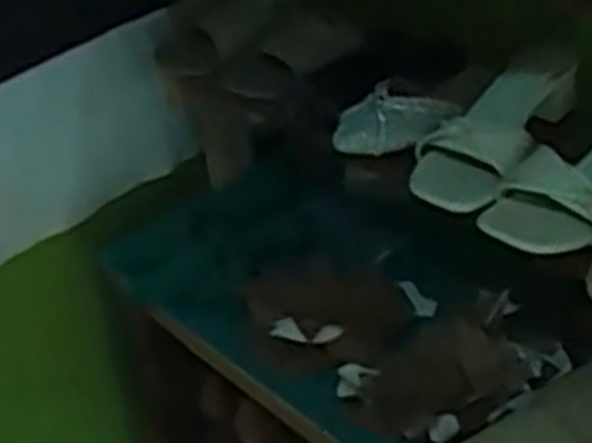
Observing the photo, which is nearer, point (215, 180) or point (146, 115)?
point (146, 115)

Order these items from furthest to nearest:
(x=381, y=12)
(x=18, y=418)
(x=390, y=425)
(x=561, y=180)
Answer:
(x=18, y=418) > (x=381, y=12) > (x=390, y=425) > (x=561, y=180)

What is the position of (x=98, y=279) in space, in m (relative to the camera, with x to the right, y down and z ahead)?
(-0.236, 0.069, 1.251)

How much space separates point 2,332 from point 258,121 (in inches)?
15.69

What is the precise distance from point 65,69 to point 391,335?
0.455 metres

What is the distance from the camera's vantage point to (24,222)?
1229mm

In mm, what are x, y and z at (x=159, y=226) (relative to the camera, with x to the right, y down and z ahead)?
(-163, 6, 1259)

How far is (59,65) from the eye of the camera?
1.108 meters

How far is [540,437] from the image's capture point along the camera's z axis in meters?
0.954

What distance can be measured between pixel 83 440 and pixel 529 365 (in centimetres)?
59.6

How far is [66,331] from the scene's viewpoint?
4.088ft

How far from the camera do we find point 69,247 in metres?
1.252

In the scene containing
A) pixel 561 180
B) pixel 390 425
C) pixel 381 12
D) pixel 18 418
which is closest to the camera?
pixel 561 180

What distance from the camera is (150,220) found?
1263 mm

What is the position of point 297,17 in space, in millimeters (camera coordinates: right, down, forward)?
(1, -222, 1144)

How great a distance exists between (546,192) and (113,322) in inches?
23.19

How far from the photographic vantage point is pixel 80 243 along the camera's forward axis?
1.262 m

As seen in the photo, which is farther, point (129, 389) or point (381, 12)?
point (129, 389)

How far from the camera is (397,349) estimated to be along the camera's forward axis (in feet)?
3.776

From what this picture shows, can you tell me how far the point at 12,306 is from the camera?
3.993 ft

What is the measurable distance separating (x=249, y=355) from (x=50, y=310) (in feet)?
0.822

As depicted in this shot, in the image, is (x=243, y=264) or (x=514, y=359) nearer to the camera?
(x=514, y=359)

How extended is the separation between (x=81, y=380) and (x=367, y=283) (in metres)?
0.393
